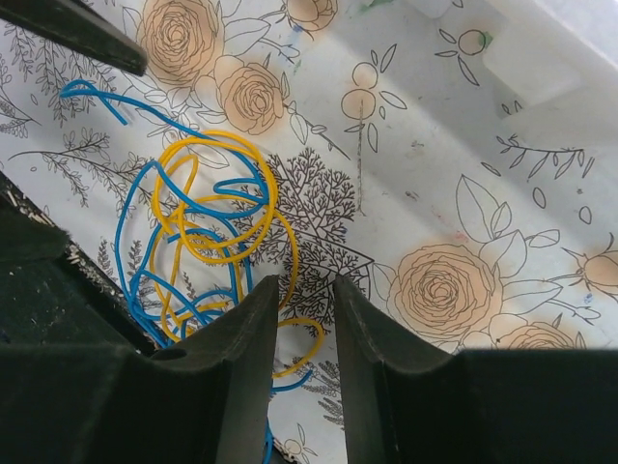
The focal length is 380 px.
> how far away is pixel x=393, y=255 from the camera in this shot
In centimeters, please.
14.7
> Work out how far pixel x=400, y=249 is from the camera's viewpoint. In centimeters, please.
14.6
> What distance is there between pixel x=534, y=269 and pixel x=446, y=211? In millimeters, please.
37
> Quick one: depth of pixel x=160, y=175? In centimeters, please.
16.4
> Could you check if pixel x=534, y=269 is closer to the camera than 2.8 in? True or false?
False
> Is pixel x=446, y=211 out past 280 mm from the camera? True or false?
False
